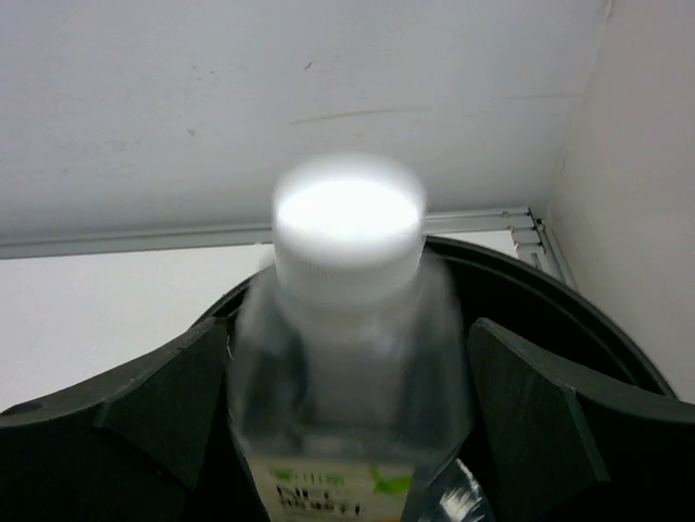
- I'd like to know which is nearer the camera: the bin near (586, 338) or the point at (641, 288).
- Closer: the bin near (586, 338)
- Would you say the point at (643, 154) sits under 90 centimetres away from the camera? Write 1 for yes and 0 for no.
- 1
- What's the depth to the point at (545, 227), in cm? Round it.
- About 63 centimetres.
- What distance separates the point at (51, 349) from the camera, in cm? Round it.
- Depth: 52 centimetres.
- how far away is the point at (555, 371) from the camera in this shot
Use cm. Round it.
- Estimated at 9 centimetres.
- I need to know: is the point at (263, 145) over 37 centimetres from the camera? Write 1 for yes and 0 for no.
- 1
